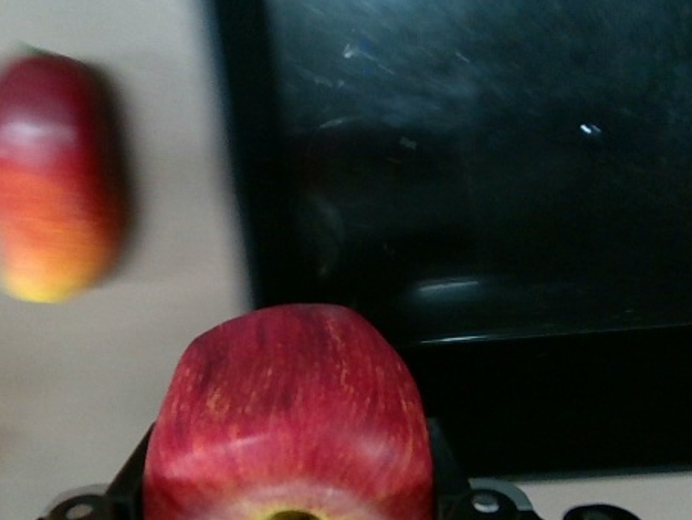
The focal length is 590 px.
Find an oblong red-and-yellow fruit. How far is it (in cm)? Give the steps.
Pixel: (45, 178)
Edge pixels: (20, 57), (75, 293)
Size in the image = √((75 - 20)² + (293 - 57)²) = 242 px
True size ≈ 11.2 cm
Depth = focal length × true size / size in the image = 590 × 11.2 / 242 = 27.3 cm
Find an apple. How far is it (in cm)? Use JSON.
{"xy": [289, 430], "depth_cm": 12.7}
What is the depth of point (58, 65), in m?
0.258
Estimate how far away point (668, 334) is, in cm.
31.3
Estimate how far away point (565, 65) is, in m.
0.279
